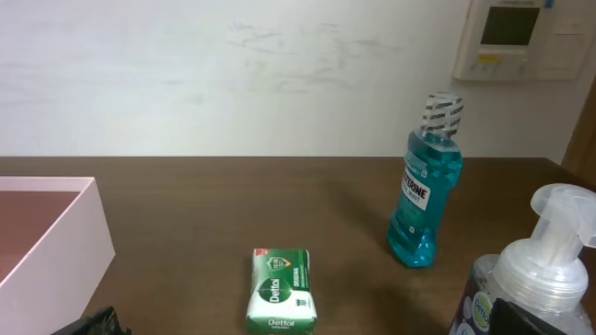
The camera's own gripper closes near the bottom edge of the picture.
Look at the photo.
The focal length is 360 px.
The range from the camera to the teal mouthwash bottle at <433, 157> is 328 mm.
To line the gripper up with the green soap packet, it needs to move 9 mm left.
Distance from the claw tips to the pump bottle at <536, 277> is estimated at 166 mm.
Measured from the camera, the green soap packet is 285 mm away.
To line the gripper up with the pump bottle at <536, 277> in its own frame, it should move 134 mm right and 49 mm down.
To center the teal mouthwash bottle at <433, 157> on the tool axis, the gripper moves 130 mm right and 32 mm down.
